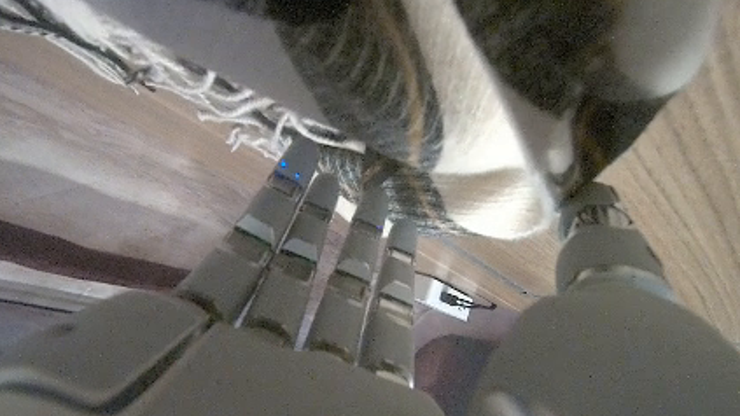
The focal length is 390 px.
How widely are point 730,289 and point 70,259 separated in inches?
22.05

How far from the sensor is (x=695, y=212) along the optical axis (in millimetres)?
176

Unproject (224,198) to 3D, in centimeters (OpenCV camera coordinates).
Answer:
(-19.4, -1.0, 51.1)

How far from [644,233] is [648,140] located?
90mm

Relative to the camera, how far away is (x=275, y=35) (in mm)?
78

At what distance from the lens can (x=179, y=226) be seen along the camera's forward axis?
47.1 cm

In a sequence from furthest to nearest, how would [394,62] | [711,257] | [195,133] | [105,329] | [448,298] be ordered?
[448,298] → [195,133] → [711,257] → [394,62] → [105,329]

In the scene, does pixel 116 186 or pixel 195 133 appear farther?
pixel 116 186

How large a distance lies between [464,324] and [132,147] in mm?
707

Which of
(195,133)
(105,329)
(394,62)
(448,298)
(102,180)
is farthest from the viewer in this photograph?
(448,298)

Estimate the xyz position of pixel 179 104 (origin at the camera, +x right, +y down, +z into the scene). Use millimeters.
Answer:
(-146, -72, 300)

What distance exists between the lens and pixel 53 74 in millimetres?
354

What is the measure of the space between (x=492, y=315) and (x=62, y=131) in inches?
32.08

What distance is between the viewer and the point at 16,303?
14.27 inches

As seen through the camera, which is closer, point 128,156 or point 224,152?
point 224,152

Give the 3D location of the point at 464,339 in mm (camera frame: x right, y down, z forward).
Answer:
(213, 280, 866)

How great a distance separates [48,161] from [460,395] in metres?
0.840

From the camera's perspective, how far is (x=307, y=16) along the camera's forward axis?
7.4 centimetres

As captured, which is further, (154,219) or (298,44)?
(154,219)

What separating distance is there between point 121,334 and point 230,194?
0.479 m

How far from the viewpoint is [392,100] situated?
3.53 inches

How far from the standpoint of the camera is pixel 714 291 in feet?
0.836

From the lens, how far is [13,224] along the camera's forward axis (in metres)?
0.372
